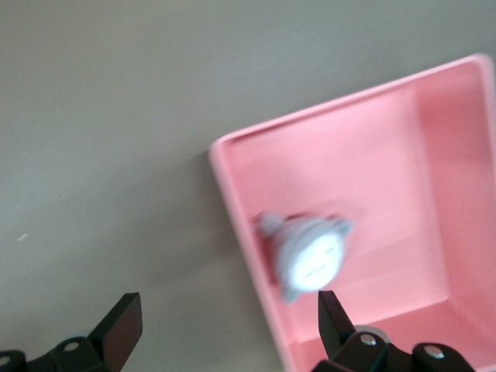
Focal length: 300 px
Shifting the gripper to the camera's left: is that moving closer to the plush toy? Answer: no
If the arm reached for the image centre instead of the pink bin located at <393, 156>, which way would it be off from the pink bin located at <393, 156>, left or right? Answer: left
